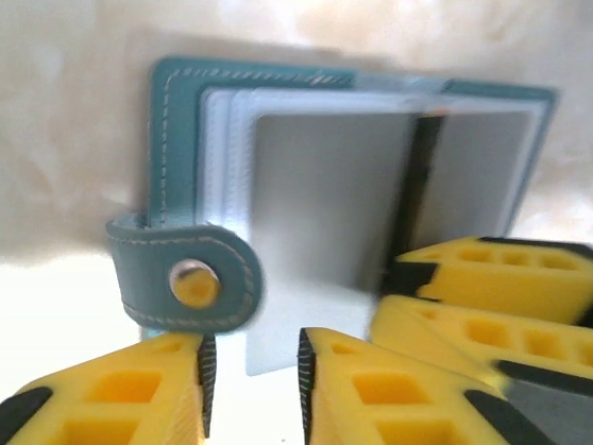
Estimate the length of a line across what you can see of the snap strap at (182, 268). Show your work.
Actual size ~ 2.2 cm
Edge pixels: (174, 331), (188, 226)
Size in the image = sqrt((188 - 174)**2 + (331 - 226)**2) = 106 px
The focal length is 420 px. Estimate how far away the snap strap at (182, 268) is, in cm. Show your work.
Distance = focal length * actual size / size in the image = 420 * 2.2 / 106 = 8.7 cm
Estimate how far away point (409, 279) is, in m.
0.146
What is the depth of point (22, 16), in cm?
8.5
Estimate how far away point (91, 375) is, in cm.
6.8
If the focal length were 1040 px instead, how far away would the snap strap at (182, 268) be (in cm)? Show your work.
Distance = focal length * actual size / size in the image = 1040 * 2.2 / 106 = 21.6 cm
